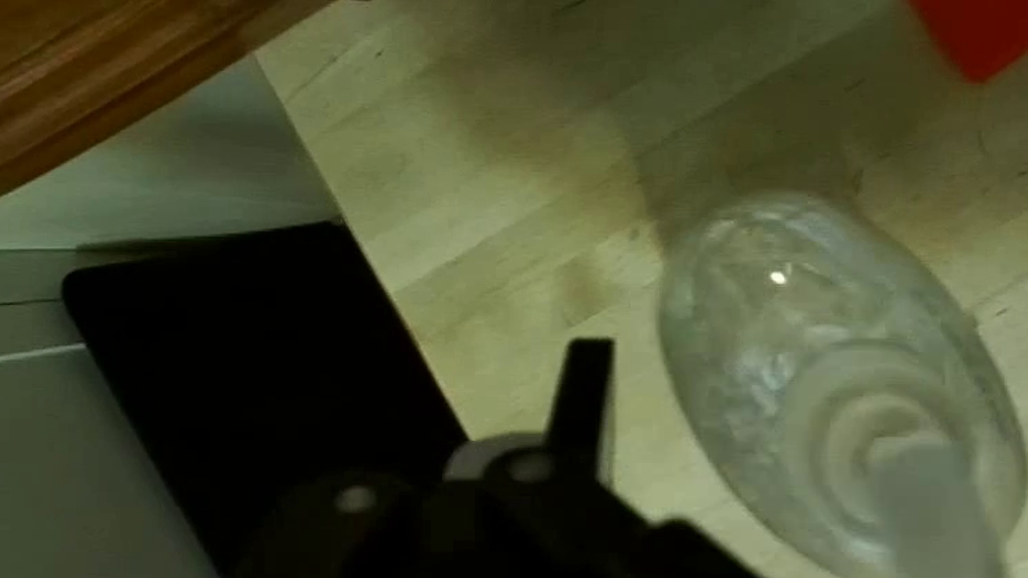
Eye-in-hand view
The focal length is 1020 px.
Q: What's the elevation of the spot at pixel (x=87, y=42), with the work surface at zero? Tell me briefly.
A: Its height is 15.6 centimeters.
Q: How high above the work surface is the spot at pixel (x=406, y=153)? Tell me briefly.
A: Its height is 0.0 centimeters.
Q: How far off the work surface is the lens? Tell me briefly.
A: The camera is at 39.6 centimeters.
